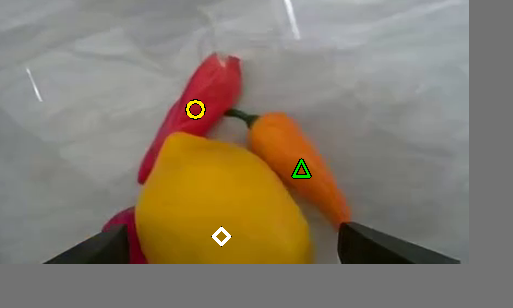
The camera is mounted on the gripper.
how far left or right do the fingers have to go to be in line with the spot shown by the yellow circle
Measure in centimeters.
left by 1.2

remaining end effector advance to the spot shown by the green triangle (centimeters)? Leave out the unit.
0.9

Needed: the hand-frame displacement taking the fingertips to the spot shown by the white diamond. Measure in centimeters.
left by 0.5, then up by 1.2, then back by 1.9

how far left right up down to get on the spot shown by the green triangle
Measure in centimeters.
right by 2.2, then up by 2.1

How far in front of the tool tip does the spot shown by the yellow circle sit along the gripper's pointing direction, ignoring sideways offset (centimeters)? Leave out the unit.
1.9

